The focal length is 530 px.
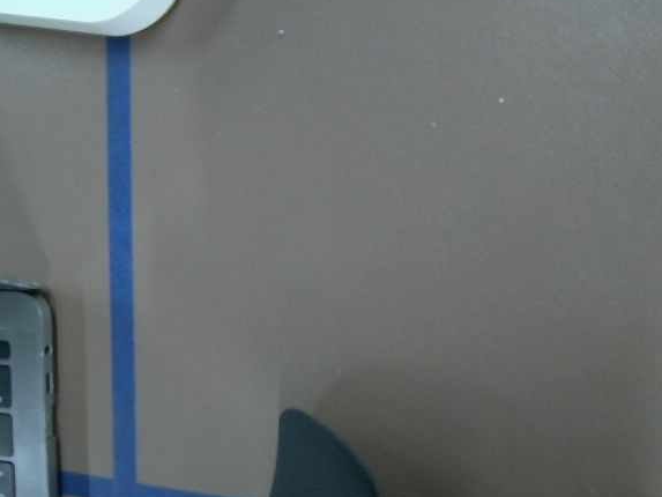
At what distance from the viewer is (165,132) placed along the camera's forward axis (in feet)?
0.642

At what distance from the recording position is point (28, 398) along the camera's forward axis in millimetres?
205

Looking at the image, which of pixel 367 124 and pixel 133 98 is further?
pixel 133 98

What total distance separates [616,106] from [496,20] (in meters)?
0.045

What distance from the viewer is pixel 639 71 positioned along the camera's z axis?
0.155m

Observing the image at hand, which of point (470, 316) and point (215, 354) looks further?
point (215, 354)

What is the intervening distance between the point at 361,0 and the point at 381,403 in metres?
0.134

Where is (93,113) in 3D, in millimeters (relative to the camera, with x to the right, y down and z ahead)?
(-91, -51, 203)

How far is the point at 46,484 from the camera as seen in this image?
20.5cm

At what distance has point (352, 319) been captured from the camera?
181 millimetres

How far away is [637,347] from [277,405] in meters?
0.117

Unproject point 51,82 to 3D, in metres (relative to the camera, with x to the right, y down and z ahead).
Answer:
(-0.109, -0.065, 0.207)

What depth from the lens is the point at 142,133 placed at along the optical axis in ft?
0.649

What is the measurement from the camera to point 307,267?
184 mm

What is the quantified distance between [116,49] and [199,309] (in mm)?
103

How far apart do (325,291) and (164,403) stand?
0.251 feet

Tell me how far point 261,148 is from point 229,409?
95 mm

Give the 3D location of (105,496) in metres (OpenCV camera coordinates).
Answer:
(-0.088, 0.097, 0.209)

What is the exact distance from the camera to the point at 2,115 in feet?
0.702

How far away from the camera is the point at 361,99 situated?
6.95 inches

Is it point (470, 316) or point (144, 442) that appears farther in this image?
point (144, 442)
